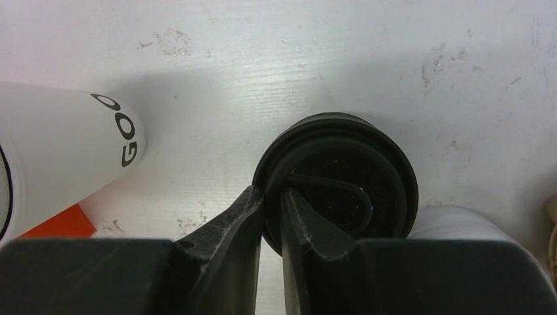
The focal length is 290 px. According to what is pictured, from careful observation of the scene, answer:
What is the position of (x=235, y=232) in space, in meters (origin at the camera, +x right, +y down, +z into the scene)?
(-0.012, 0.022, 0.084)

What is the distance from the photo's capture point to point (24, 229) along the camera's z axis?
0.127 m

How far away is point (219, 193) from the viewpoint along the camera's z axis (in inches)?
8.66

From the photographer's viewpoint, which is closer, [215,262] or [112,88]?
[215,262]

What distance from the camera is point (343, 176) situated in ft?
0.486

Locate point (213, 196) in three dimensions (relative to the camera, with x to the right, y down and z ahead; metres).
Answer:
(-0.049, 0.031, 0.221)

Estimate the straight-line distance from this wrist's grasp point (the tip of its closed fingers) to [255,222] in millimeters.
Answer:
35

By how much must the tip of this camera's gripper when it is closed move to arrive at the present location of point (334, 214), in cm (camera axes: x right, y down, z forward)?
(3.4, 1.2, 0.2)

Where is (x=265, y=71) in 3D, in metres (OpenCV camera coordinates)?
(-0.008, -0.059, 0.196)

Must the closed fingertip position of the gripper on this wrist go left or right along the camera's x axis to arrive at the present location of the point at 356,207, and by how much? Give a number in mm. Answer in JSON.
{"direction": "right", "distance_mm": 45}

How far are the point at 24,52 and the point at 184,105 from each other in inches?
5.34

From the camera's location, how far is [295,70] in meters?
0.193

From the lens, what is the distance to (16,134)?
115 millimetres

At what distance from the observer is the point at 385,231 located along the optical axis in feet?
0.488

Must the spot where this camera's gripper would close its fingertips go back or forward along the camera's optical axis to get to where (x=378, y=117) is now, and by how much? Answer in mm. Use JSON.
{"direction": "forward", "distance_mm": 42}

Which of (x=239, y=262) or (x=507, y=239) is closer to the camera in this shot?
(x=239, y=262)

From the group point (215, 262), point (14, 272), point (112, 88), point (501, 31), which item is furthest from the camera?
point (112, 88)

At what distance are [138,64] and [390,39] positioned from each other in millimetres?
176

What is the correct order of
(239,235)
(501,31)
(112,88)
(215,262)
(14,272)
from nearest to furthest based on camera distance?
(14,272), (215,262), (239,235), (501,31), (112,88)

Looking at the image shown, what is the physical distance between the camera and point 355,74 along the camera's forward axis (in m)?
0.188

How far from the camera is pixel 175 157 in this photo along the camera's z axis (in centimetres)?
21.9

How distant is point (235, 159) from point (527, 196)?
20.1cm

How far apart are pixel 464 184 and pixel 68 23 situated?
0.306 meters

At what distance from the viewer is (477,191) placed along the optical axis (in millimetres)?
192

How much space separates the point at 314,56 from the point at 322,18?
0.077ft

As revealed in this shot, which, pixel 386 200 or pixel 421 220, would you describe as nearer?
pixel 386 200

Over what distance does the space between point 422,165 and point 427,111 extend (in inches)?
1.43
